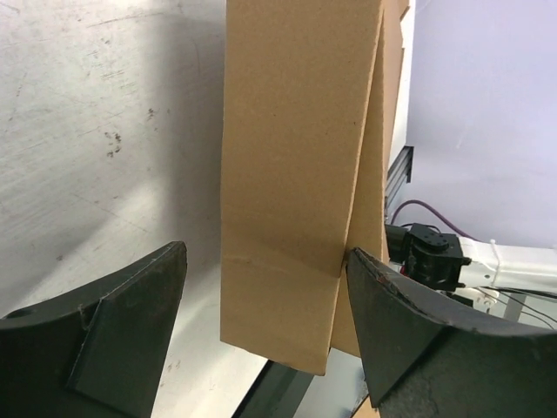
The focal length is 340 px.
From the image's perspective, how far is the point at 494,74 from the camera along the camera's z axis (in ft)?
2.075

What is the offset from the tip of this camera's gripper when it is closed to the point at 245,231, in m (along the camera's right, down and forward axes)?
(-0.009, -0.009, 0.007)

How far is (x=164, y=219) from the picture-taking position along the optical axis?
19.6 centimetres

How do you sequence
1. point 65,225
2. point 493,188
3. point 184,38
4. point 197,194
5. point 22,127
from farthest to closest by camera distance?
point 493,188
point 197,194
point 184,38
point 65,225
point 22,127

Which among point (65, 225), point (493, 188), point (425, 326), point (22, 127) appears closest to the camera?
point (425, 326)

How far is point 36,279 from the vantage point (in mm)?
141

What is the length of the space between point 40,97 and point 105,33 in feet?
0.134

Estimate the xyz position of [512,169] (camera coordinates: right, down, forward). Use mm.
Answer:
(487, -90, 700)

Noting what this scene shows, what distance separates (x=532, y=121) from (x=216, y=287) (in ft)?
2.281

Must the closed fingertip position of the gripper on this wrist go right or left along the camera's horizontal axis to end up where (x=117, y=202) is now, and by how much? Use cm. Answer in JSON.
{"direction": "left", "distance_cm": 7.3}

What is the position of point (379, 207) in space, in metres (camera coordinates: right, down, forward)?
(0.044, -0.002, 0.145)

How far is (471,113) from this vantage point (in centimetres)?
68.5

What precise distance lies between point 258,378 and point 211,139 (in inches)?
10.00

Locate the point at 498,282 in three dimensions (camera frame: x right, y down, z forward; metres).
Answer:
(0.318, 0.100, 0.487)

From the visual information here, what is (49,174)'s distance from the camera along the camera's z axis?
0.138 meters

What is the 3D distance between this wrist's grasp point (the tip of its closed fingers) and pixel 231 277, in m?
0.029

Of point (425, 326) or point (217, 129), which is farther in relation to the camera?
point (217, 129)

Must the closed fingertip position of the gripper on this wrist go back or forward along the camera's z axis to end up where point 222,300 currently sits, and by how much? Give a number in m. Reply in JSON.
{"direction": "forward", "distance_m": 0.025}

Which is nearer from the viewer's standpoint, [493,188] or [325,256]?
[325,256]

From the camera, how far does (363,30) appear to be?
0.115 m

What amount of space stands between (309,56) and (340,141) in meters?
0.033

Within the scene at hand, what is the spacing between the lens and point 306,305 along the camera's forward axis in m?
0.160

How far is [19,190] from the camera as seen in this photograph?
130 millimetres

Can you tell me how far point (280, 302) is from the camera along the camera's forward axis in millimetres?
164

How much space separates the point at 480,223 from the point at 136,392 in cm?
86.5

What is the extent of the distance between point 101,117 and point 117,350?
0.354ft

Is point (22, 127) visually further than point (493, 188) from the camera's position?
No
